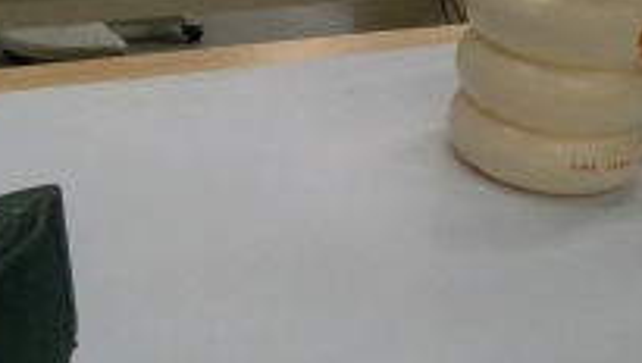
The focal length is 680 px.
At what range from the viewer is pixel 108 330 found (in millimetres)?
236

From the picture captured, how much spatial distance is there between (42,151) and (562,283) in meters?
0.252

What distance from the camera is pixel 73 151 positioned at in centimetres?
34.3

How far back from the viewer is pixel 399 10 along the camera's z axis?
66.84 inches

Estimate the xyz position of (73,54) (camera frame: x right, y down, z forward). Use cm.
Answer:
(-67.8, -34.8, 184.9)

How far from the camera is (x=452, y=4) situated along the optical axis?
174.6 centimetres

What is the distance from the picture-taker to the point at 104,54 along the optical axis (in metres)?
1.885

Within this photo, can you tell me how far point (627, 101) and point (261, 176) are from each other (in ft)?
0.558

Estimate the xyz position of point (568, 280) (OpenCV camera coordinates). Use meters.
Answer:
(0.099, 0.039, 0.273)

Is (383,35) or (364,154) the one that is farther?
(383,35)

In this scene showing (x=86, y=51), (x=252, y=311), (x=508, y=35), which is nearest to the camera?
(x=252, y=311)

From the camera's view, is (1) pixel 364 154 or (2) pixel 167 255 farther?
(1) pixel 364 154

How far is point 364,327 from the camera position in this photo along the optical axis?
24.4 cm

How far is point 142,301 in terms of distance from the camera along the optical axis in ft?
0.820

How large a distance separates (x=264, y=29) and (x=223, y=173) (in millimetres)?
1316

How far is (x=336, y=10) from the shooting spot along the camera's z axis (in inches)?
64.27

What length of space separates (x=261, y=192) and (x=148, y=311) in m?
0.091

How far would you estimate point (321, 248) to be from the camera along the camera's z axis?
28.3cm

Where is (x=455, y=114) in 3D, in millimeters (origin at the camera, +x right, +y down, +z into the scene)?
(68, -34, 347)

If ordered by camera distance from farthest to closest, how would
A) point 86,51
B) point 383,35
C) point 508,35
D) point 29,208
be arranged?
1. point 86,51
2. point 383,35
3. point 508,35
4. point 29,208

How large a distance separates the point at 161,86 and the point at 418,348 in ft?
0.827

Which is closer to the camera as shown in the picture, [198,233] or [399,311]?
[399,311]

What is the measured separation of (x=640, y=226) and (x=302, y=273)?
6.21 inches
